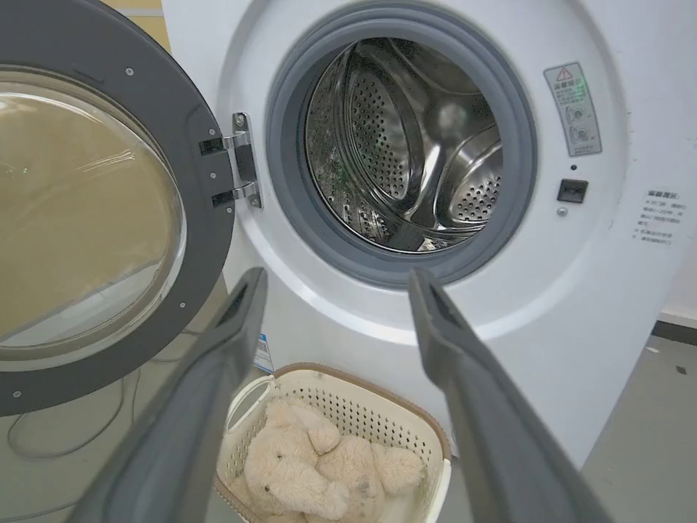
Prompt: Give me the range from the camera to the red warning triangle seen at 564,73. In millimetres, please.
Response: 300 millimetres

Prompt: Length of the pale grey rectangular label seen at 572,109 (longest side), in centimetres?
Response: 8.2 centimetres

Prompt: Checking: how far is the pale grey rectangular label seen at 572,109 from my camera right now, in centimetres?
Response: 30.9 centimetres

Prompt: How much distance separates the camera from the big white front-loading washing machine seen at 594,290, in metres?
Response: 0.352 metres

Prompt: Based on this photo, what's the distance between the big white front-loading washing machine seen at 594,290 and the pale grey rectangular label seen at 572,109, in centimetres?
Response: 17.8 centimetres

